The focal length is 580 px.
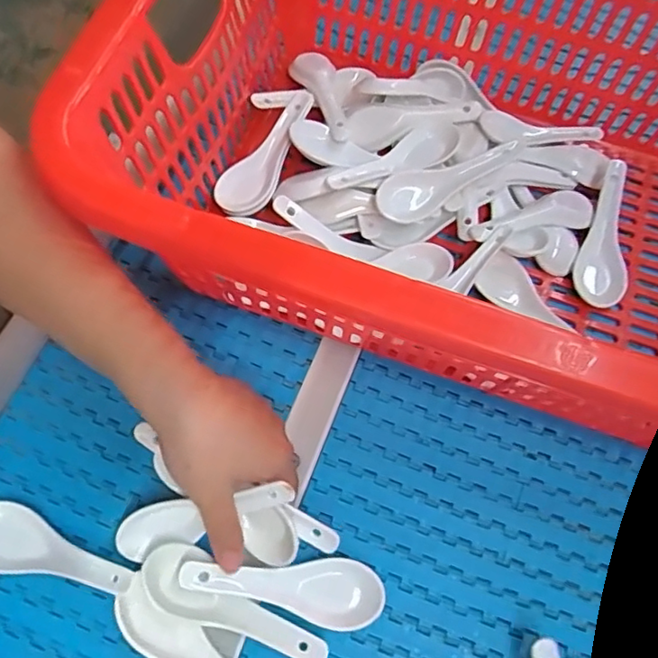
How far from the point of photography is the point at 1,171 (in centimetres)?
31.8

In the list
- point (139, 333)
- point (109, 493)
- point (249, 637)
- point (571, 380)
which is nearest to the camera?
point (571, 380)

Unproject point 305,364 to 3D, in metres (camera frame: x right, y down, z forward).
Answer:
(-0.018, 0.027, 0.442)

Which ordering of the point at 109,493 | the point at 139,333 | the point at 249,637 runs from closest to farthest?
1. the point at 139,333
2. the point at 249,637
3. the point at 109,493

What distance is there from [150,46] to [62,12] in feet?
5.299

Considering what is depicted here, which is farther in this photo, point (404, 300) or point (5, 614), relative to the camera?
point (5, 614)

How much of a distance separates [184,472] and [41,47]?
1711mm

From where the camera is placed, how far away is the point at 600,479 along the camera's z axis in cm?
42.0

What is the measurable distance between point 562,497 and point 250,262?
0.946 ft

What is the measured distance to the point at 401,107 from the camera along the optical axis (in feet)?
1.633

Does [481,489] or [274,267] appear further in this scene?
[481,489]

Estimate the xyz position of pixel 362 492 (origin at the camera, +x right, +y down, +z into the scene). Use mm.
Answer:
(24, 115, 409)

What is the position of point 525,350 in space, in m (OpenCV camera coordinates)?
(0.090, 0.010, 0.266)

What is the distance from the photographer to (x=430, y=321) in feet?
0.877

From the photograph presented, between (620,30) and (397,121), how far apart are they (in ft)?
0.611

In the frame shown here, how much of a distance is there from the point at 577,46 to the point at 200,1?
1.001 feet

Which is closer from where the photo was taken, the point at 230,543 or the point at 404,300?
the point at 404,300

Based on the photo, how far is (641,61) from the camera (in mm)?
476

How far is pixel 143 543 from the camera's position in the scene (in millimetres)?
374

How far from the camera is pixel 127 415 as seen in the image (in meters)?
0.420

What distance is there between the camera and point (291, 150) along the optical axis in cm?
49.4

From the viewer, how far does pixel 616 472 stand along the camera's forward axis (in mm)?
423

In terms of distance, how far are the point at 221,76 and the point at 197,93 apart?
0.029m
